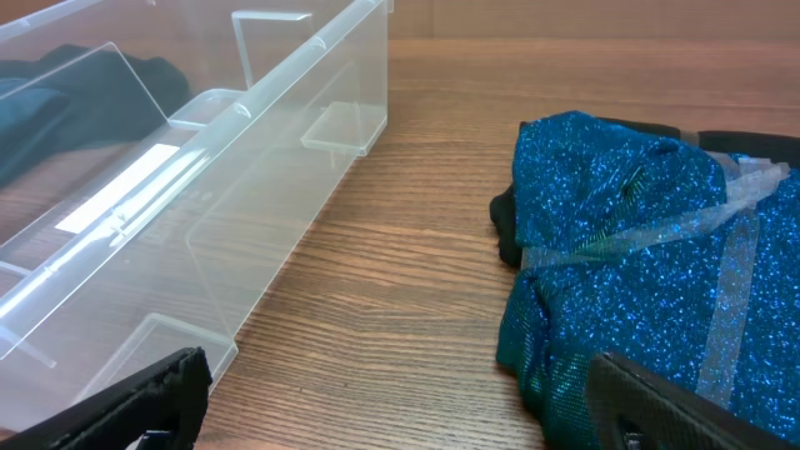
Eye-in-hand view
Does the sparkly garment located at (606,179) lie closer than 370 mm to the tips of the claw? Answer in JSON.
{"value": true}
